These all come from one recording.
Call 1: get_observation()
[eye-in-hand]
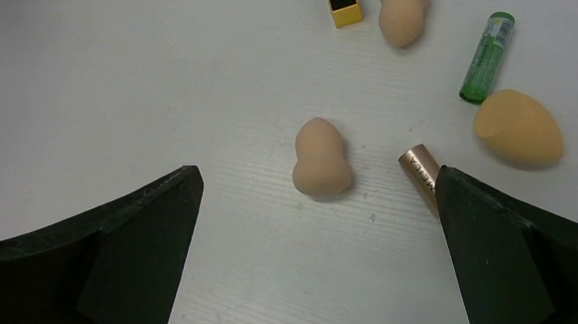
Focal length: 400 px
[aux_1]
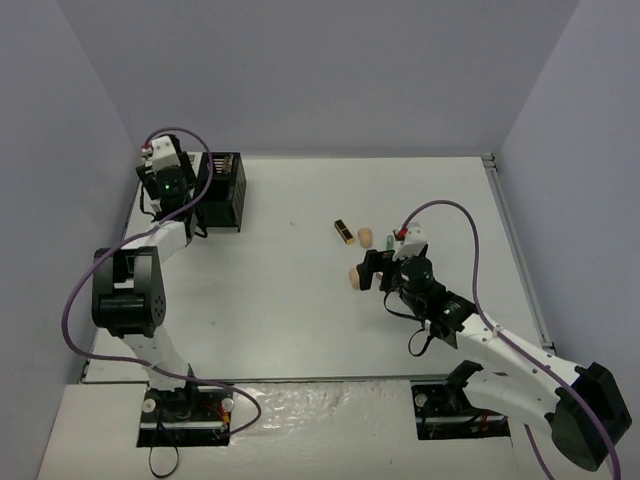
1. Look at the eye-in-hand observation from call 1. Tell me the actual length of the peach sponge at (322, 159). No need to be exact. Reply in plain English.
Roughly 53 millimetres at its longest.
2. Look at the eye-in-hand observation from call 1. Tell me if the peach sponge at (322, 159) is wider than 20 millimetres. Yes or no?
Yes
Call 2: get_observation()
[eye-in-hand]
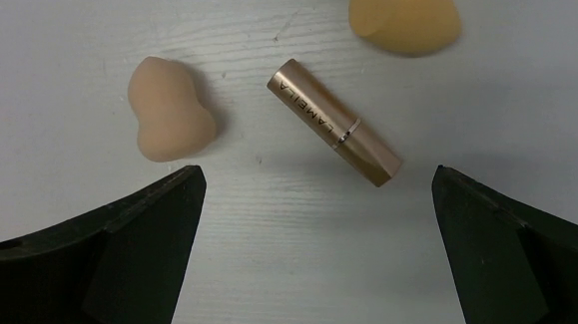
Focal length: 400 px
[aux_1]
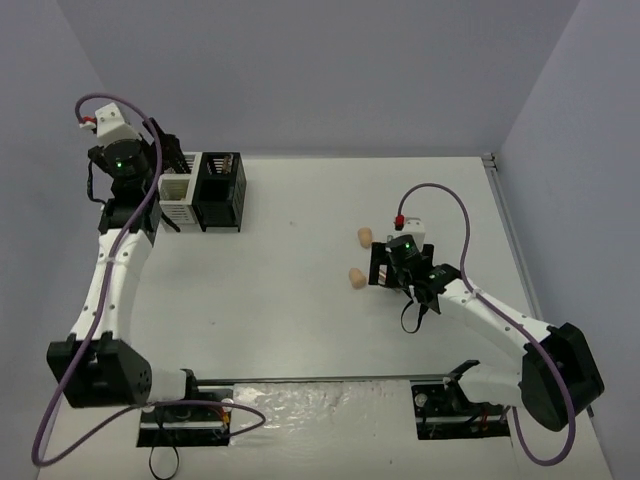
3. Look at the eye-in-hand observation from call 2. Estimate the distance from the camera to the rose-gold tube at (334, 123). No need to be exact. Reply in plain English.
It's roughly 197 millimetres from the lens.
